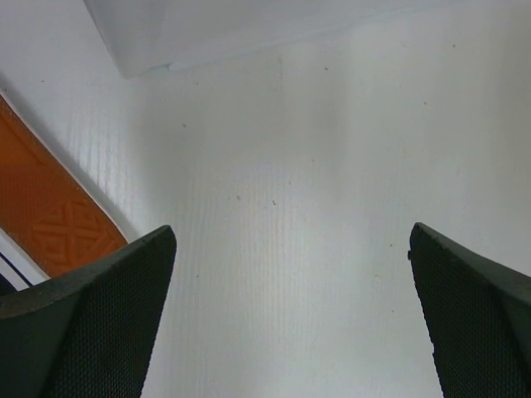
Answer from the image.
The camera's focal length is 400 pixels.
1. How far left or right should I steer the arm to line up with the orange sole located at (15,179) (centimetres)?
left: 14.9 centimetres
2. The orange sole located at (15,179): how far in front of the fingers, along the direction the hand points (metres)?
0.057 metres
